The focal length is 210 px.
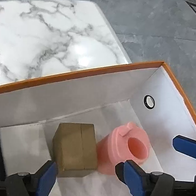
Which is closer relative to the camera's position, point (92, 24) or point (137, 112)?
point (137, 112)

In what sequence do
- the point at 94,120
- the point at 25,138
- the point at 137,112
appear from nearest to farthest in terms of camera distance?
the point at 25,138, the point at 94,120, the point at 137,112

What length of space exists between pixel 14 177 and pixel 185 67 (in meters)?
1.364

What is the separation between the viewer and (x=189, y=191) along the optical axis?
86 mm

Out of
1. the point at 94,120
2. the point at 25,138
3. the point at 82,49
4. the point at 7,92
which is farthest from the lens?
the point at 82,49

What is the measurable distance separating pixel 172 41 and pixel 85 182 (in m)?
1.347

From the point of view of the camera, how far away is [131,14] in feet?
4.470

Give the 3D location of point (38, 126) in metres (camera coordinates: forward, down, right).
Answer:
(0.262, 0.036, -0.078)

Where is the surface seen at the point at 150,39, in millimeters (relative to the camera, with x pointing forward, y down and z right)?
(1285, -381, 340)

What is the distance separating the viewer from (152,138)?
34.7cm

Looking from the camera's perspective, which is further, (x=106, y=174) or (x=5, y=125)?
(x=106, y=174)

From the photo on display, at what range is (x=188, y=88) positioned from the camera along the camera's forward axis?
117.7 cm

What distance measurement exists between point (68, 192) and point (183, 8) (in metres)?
2.119

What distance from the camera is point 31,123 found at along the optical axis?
260mm

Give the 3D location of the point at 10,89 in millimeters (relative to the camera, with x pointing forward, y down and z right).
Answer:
(189, -9, -84)

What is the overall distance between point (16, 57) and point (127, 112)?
217 mm

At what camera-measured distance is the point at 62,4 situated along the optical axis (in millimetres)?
465

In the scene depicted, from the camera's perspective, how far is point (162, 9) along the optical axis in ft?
5.325

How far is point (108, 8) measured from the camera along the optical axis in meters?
1.298

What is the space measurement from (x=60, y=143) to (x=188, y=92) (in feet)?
3.559

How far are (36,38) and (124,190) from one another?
12.38 inches

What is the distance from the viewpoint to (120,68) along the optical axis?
25.4cm

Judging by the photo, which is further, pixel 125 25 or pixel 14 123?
pixel 125 25
